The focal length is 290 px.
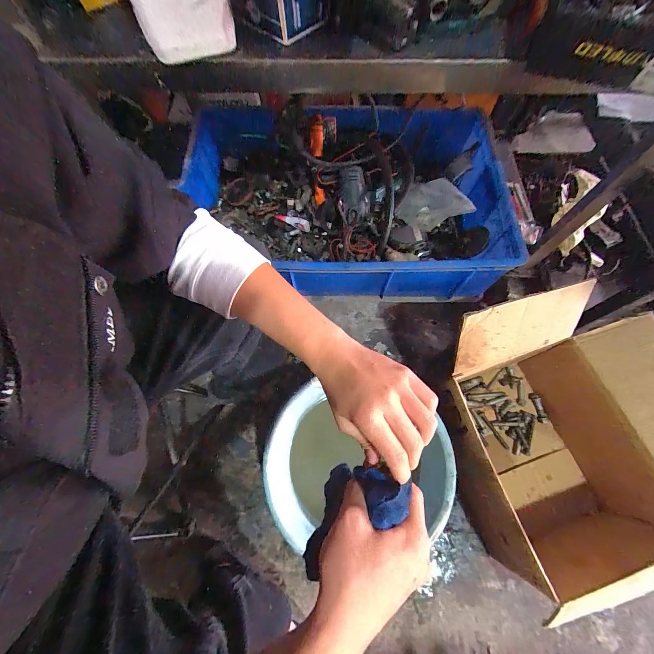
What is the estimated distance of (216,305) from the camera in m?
0.32

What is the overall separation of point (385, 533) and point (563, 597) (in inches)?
20.72

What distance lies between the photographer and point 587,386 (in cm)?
65.3

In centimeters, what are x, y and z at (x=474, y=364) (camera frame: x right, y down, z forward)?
(31.5, 8.0, 61.2)

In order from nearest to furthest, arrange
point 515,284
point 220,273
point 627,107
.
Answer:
point 220,273, point 627,107, point 515,284

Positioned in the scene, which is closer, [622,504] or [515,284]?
[622,504]

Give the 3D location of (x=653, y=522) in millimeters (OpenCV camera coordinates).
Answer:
(636, 381, 559)

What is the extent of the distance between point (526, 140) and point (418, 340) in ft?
3.53

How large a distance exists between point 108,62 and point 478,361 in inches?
31.15

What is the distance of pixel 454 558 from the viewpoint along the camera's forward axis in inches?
25.94

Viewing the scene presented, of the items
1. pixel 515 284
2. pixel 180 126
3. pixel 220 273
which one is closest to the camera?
pixel 220 273

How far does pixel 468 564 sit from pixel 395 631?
21.0 centimetres

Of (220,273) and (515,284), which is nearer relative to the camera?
(220,273)

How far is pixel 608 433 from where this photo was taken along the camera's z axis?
63.9cm

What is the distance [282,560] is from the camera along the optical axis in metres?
0.67

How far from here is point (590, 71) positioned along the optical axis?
37.1 centimetres

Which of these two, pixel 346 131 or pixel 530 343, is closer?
pixel 530 343

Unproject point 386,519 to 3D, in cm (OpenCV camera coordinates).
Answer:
(4.8, 15.6, 23.2)

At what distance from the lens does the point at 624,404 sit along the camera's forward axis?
0.60 meters

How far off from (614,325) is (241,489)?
0.94 meters

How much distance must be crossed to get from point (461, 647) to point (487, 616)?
8.3cm

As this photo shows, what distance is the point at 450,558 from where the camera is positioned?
26.01 inches

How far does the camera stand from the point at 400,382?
265mm
